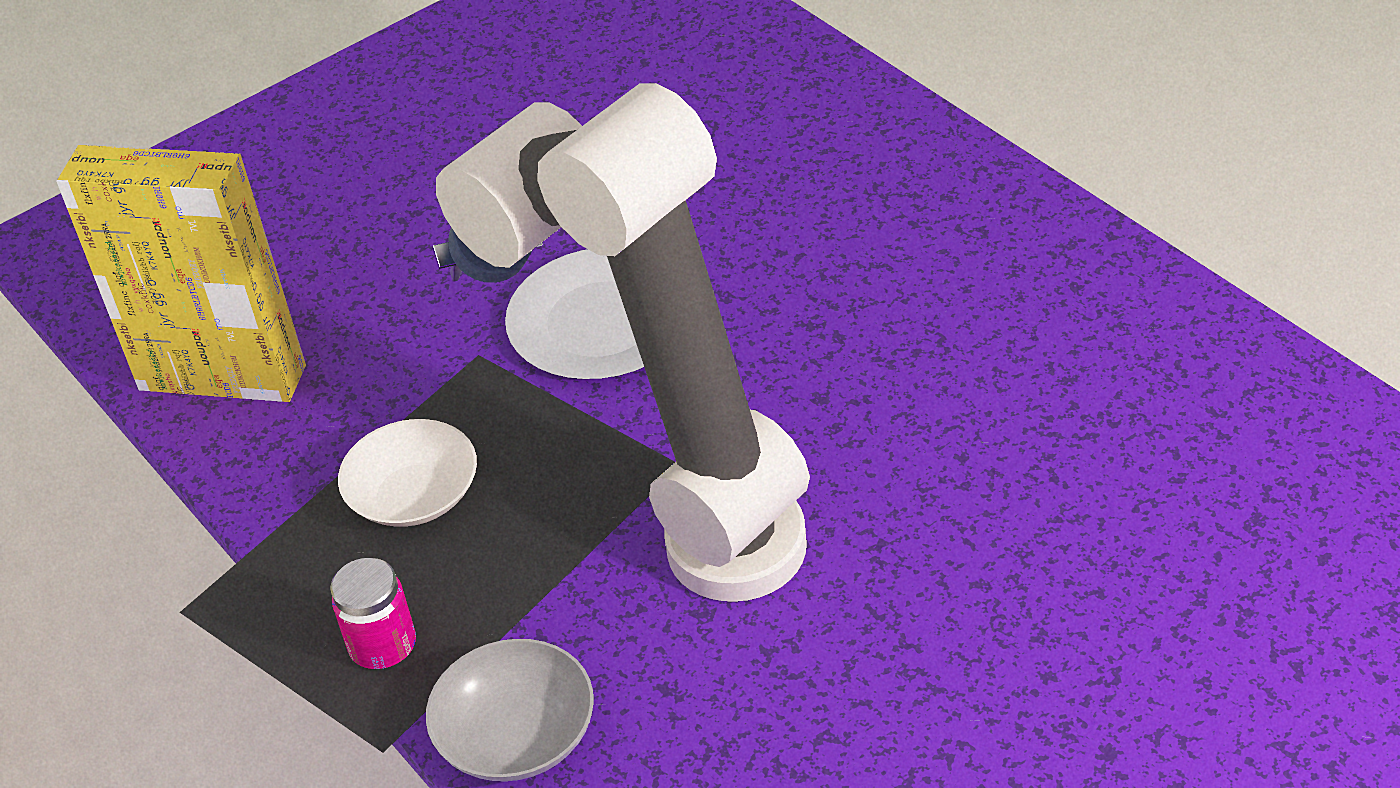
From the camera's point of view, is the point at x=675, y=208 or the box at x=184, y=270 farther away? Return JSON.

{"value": "box at x=184, y=270"}

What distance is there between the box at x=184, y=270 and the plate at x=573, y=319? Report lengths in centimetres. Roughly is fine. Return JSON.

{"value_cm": 41}

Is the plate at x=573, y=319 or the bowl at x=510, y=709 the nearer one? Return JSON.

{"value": "bowl"}

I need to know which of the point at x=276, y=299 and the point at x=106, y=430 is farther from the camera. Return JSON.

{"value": "point at x=106, y=430"}

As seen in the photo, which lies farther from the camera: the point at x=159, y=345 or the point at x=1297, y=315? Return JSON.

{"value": "point at x=1297, y=315"}

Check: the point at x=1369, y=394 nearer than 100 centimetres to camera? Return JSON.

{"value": false}

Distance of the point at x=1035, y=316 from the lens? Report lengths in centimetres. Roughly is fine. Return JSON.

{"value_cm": 226}

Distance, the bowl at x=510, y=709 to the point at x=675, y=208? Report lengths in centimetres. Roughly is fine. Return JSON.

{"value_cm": 49}

